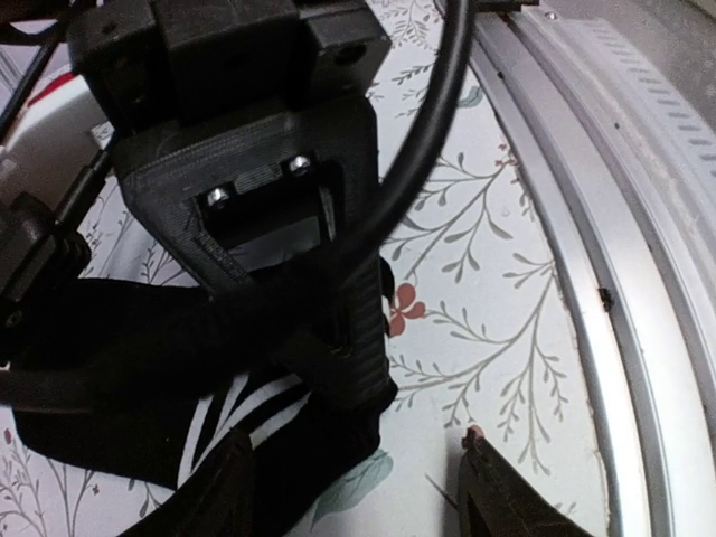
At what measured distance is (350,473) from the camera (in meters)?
0.099

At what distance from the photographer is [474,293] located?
12.2 cm

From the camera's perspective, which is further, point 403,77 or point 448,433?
point 403,77

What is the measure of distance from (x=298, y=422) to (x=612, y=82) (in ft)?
0.757

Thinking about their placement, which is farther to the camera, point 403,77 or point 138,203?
point 403,77

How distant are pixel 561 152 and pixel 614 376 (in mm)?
99

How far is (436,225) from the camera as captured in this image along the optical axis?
0.139 metres

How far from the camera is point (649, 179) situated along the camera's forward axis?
5.12 inches

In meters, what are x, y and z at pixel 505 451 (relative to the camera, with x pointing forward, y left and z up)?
(0.094, -0.043, -0.054)

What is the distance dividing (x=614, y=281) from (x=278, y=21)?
0.423 ft

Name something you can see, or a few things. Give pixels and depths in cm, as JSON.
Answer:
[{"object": "metal rail", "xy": [627, 247], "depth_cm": 11.8}]

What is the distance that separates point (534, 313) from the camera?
0.114 m

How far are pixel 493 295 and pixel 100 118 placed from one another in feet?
0.430

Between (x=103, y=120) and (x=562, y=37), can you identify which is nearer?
(x=103, y=120)

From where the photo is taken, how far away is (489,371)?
10.8cm

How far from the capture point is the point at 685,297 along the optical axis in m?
0.102

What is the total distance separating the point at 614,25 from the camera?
0.668 feet

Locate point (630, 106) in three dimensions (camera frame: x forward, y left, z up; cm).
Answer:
(15.5, -14.7, 8.3)
